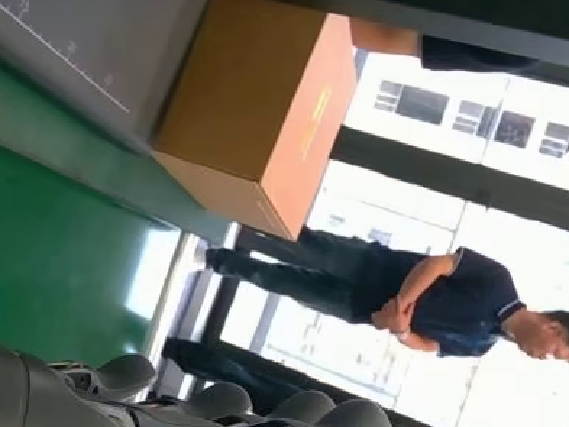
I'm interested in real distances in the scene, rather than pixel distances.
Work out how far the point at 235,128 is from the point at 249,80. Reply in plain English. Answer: Approximately 4.0cm.
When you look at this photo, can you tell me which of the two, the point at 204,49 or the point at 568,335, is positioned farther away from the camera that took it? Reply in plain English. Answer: I think the point at 568,335.
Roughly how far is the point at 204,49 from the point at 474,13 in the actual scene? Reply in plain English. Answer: They're about 20.7cm apart.
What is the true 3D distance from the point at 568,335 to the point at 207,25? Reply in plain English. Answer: Close to 179.7cm.
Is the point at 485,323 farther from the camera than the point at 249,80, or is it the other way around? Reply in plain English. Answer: I'd go with the point at 485,323.
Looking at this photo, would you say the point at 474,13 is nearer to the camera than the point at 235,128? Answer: Yes
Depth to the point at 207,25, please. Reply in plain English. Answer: The depth is 51.4cm.
